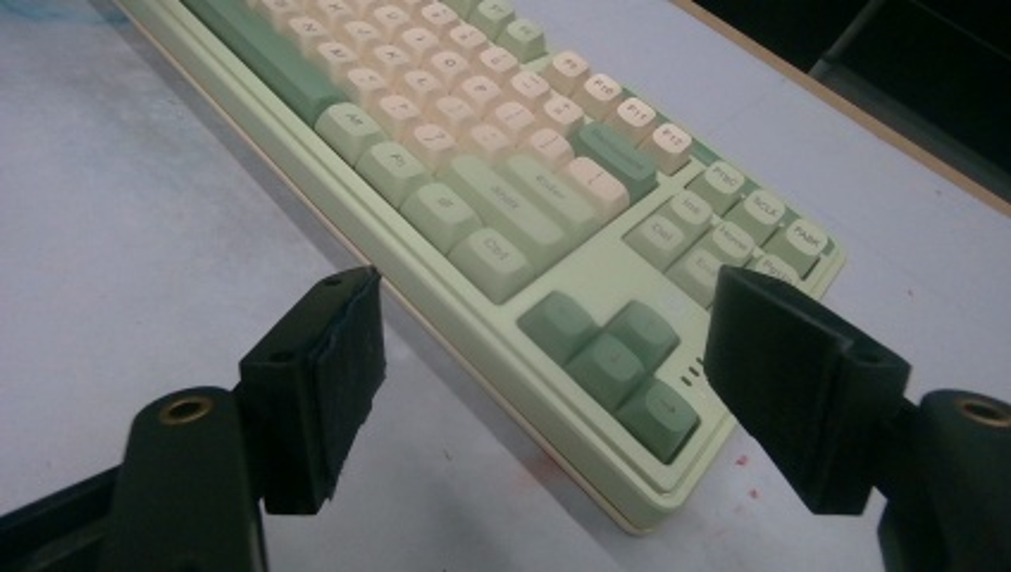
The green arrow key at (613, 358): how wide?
0.6 inches.
